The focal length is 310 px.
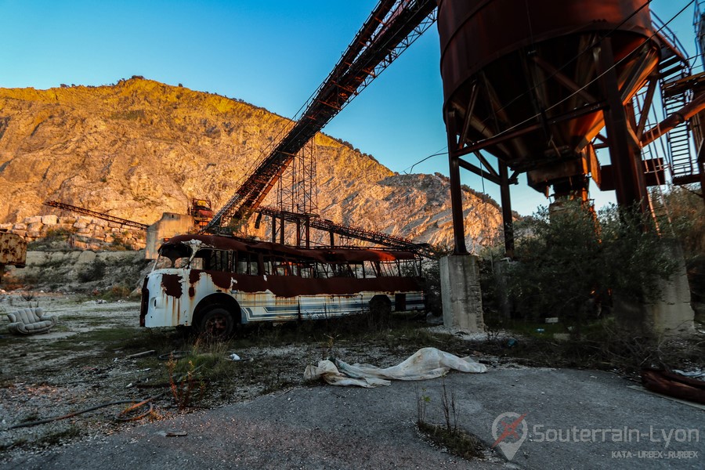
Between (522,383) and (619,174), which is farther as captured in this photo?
(619,174)

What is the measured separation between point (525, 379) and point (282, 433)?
379 cm

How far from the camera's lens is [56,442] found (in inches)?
115

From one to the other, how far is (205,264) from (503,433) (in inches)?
312

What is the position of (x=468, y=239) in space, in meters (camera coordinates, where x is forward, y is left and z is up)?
(37.25, -14.15, -0.52)

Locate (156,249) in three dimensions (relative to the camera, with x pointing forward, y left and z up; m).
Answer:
(28.92, 18.53, -1.37)

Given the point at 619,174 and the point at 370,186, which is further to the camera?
the point at 370,186

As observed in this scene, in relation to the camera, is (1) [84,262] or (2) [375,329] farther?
(1) [84,262]

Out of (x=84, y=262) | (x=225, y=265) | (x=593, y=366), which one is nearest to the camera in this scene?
(x=593, y=366)

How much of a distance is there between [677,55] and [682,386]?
9.22 meters

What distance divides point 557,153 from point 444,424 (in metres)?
11.8

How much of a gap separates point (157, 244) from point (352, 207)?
26.8 meters

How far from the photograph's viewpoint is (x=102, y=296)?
22.5 m

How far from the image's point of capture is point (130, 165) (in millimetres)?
43375

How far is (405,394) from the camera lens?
4.12 m

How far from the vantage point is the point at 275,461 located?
8.30 feet

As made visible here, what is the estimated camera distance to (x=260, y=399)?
13.1 ft

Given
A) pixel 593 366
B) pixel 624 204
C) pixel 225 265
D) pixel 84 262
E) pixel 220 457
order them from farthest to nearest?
1. pixel 84 262
2. pixel 225 265
3. pixel 624 204
4. pixel 593 366
5. pixel 220 457

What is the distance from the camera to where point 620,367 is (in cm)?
520

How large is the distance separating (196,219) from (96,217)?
10429 mm

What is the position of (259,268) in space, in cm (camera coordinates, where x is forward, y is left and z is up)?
(918, 278, -100)

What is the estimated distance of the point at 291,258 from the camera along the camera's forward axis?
1019 centimetres

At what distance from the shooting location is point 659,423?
313 centimetres
